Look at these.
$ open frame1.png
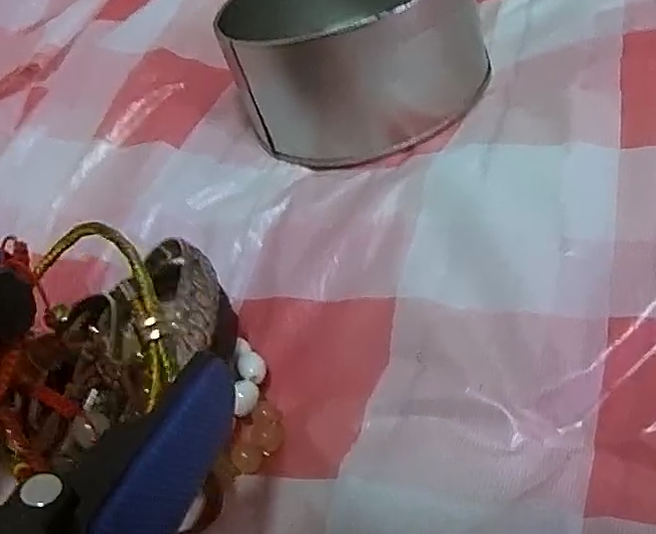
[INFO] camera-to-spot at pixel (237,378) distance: 16.5 centimetres
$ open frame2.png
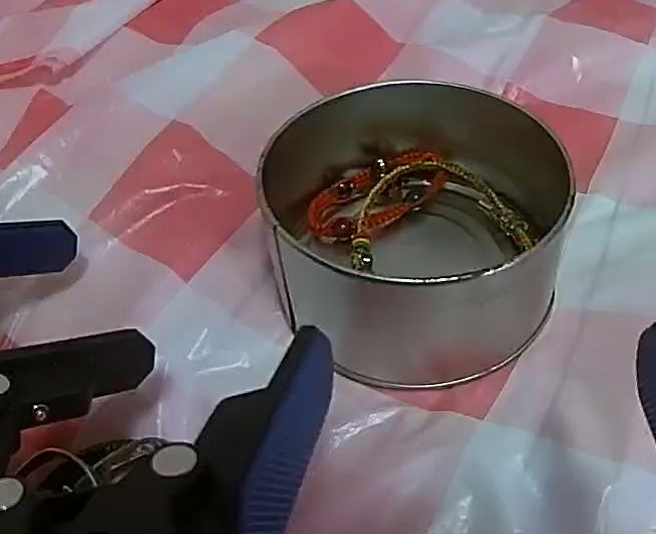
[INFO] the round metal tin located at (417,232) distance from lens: 22.8 centimetres
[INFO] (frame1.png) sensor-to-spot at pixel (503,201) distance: 17.3 centimetres
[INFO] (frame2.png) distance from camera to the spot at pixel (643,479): 15.1 centimetres
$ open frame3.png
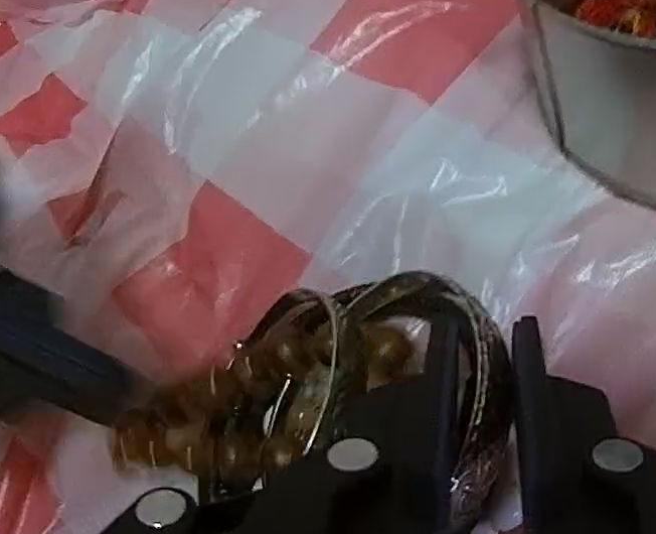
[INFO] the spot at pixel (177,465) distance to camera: 14.2 centimetres
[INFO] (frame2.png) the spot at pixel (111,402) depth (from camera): 19.4 centimetres
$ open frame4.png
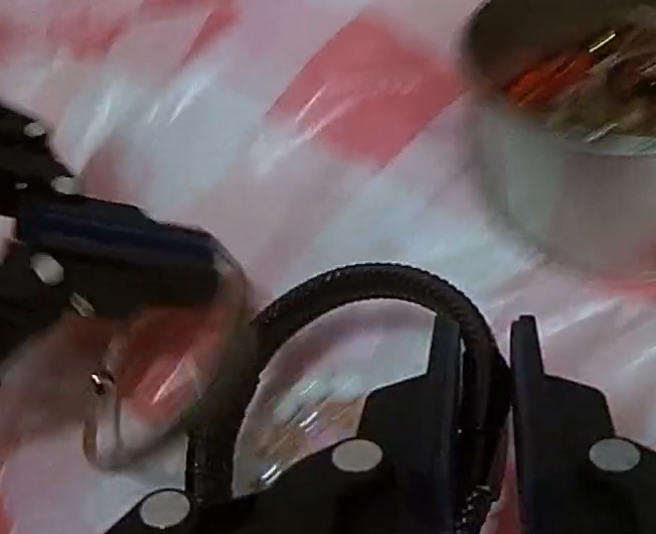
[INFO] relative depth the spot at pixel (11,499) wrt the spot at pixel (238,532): 9.2 centimetres
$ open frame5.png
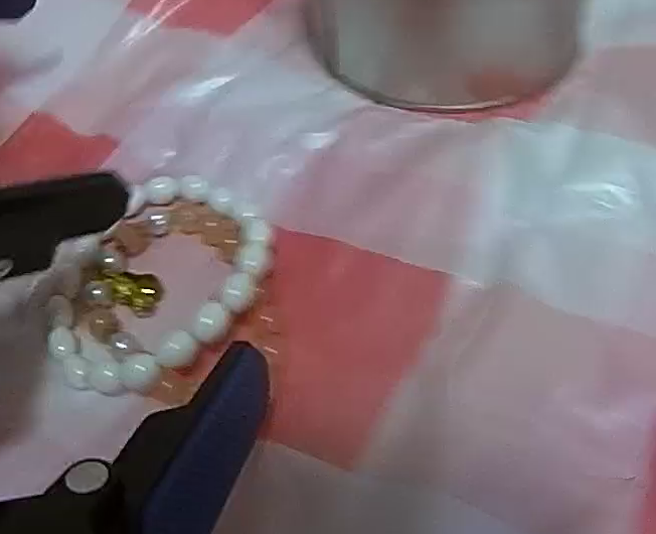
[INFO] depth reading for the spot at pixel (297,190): 17.3 centimetres
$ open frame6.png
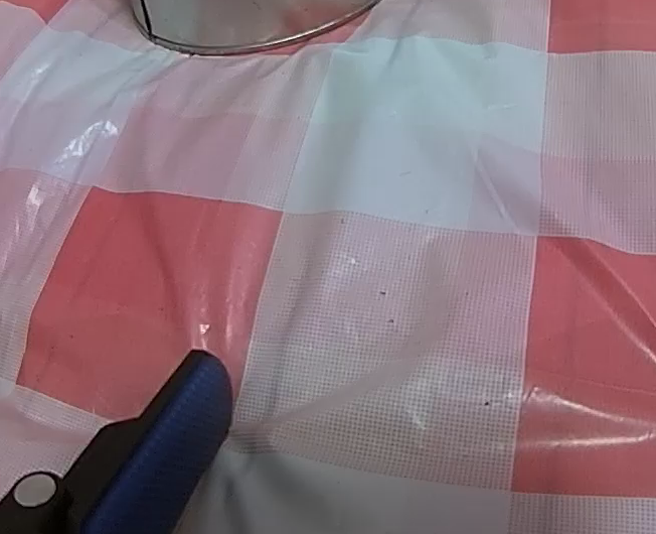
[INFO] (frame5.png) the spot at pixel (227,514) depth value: 12.2 centimetres
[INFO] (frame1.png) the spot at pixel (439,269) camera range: 17.0 centimetres
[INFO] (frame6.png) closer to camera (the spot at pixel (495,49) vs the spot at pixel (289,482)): the spot at pixel (289,482)
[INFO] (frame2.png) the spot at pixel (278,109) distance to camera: 26.2 centimetres
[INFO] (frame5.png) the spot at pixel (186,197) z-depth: 17.7 centimetres
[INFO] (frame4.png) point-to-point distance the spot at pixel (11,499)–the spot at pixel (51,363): 5.0 centimetres
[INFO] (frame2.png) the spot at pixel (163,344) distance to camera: 20.5 centimetres
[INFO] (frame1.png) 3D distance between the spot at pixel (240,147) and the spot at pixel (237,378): 11.2 centimetres
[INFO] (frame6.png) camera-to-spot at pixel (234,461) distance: 10.8 centimetres
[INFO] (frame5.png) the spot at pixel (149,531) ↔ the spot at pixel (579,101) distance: 16.0 centimetres
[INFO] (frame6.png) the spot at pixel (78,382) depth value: 12.8 centimetres
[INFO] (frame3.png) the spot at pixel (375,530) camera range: 7.6 centimetres
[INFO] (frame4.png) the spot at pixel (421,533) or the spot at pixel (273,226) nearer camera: the spot at pixel (421,533)
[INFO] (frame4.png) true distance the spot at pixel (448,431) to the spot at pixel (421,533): 2.0 centimetres
